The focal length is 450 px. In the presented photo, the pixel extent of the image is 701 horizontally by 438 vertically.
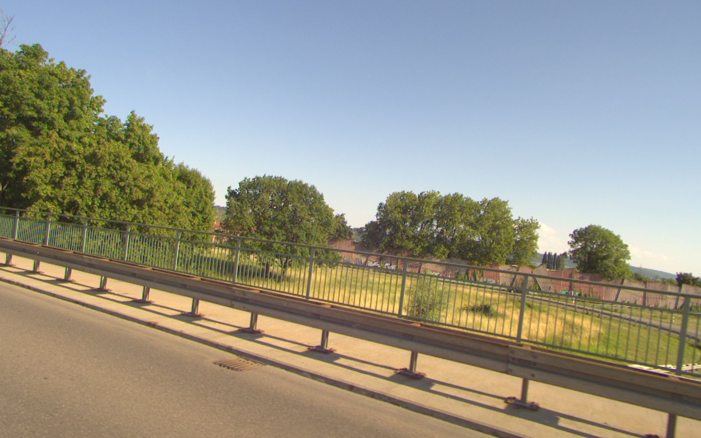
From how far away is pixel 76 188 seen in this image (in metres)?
21.7

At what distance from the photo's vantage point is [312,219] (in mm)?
64857

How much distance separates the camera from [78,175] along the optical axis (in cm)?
2230

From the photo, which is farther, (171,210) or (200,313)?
(171,210)

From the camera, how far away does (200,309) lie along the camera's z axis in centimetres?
824

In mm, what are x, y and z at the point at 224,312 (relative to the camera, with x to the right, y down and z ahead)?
(-2382, 1668, 8219)

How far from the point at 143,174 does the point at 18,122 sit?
1038cm

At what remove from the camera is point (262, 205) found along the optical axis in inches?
2856

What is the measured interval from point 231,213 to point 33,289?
177 feet

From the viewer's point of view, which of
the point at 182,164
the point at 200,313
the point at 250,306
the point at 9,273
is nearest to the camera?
the point at 250,306

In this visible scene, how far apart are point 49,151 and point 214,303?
19.7m

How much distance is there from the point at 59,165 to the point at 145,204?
421 cm

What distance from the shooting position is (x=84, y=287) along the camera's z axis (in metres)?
9.15

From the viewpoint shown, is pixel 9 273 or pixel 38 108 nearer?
pixel 9 273

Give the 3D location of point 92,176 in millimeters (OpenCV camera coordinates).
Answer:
(-12698, -1997, 21865)

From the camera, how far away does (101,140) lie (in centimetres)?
2329

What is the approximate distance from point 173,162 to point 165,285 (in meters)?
54.2

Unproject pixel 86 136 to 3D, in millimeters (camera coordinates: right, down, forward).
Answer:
(-15064, -4444, 25403)

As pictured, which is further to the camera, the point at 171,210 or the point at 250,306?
the point at 171,210

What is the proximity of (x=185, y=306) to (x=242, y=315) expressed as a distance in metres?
1.14

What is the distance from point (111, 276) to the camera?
8211 millimetres

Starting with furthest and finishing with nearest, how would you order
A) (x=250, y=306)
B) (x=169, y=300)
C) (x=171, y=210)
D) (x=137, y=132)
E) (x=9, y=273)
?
(x=137, y=132), (x=171, y=210), (x=9, y=273), (x=169, y=300), (x=250, y=306)

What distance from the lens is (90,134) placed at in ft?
83.3
